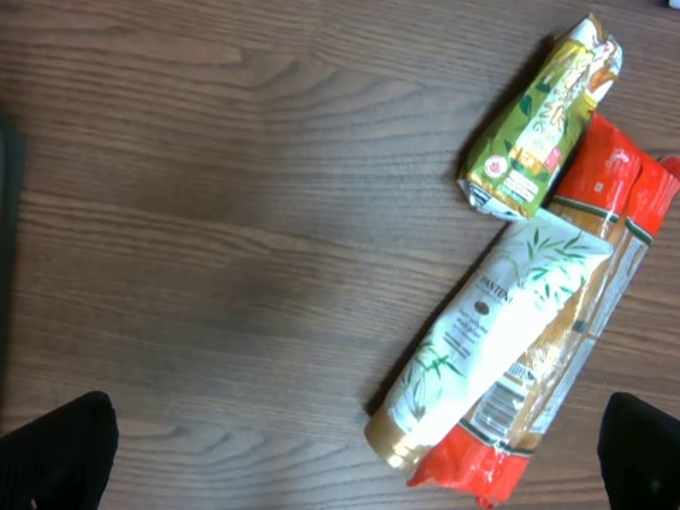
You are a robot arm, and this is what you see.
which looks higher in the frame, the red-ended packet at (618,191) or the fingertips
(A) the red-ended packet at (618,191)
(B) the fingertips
A
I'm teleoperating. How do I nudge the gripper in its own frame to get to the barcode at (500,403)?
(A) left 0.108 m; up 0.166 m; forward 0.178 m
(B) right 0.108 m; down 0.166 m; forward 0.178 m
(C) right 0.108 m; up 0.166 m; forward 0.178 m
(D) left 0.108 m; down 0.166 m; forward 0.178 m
B
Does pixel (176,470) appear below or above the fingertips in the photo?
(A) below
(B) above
A
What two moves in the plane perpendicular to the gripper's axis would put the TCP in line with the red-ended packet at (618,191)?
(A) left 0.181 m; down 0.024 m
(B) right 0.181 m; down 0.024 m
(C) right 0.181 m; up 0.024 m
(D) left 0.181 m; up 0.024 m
B
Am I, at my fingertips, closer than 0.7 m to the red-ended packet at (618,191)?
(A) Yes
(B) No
A
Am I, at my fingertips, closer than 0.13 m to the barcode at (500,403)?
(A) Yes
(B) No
B
